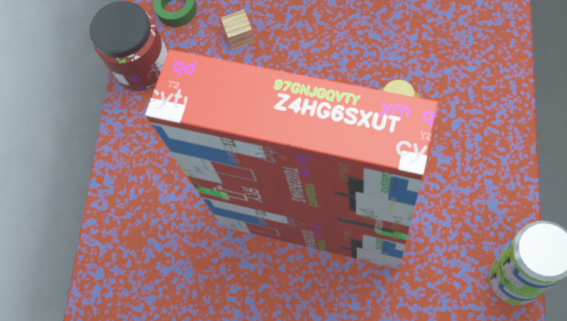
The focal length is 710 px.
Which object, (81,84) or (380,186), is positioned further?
(81,84)

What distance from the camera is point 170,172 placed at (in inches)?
32.07

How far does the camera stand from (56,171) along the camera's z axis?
48.65 inches

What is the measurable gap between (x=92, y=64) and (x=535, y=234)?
3.249ft

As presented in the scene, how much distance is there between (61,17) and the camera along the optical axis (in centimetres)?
123.2

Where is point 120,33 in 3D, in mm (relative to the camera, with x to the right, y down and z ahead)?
(-176, -138, 773)

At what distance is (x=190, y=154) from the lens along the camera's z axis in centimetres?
56.4

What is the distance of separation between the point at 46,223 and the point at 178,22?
0.51 metres

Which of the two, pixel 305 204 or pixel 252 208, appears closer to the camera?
pixel 305 204

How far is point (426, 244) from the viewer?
0.76 meters

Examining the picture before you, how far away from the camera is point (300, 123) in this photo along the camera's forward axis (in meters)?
0.49

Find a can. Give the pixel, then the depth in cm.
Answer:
[533,262], 60.7 cm

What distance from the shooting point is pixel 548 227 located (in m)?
0.62

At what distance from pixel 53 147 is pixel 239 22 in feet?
1.74

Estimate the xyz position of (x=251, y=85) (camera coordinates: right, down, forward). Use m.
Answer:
(-0.023, -0.053, 0.503)

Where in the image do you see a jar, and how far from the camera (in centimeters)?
(128, 44), 76.7 centimeters

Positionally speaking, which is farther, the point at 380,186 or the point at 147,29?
the point at 147,29

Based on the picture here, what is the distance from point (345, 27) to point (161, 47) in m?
0.22

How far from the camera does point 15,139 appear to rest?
109.1cm

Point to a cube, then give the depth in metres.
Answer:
(238, 29), 0.837 metres
